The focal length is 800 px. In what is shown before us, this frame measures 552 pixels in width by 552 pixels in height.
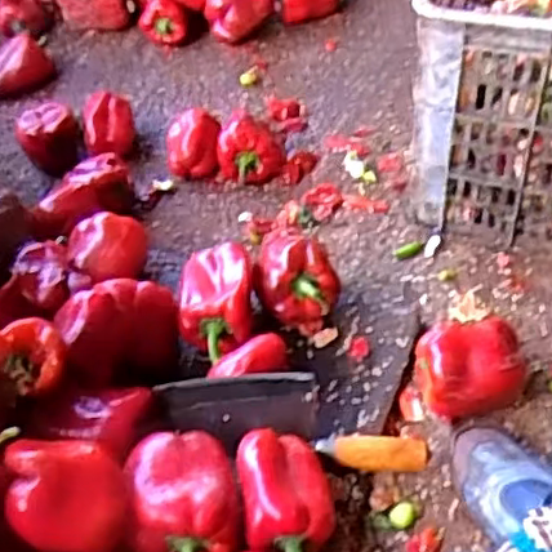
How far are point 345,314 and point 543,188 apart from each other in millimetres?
258

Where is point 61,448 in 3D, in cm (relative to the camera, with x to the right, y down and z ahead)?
(-17.8, 14.3, 65.1)

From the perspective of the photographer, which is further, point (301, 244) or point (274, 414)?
point (301, 244)

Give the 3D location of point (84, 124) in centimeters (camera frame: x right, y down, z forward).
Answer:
(-28.3, -22.4, 117.4)

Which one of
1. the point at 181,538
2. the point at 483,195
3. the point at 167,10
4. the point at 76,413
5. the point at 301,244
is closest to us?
the point at 181,538

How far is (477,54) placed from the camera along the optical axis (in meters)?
0.822

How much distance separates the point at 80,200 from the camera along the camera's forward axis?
3.308 feet

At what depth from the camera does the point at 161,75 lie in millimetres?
1363

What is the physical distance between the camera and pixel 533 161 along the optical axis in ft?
2.916

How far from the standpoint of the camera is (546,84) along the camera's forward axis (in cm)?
83.8

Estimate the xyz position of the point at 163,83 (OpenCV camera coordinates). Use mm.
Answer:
(-190, -324, 1347)

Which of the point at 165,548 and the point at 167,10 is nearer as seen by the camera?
the point at 165,548

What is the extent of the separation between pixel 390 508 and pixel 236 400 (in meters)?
0.174

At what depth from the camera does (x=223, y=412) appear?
77.3 cm

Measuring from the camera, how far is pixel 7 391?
2.251 feet

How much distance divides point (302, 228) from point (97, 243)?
0.890 feet

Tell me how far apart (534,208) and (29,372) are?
0.588m

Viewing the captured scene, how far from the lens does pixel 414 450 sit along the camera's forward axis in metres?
0.744

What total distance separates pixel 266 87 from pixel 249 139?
25.4 cm

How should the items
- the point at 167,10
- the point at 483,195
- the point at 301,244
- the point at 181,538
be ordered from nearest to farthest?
the point at 181,538
the point at 301,244
the point at 483,195
the point at 167,10

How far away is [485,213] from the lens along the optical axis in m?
0.968

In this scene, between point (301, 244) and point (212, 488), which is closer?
point (212, 488)

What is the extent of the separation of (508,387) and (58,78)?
986mm
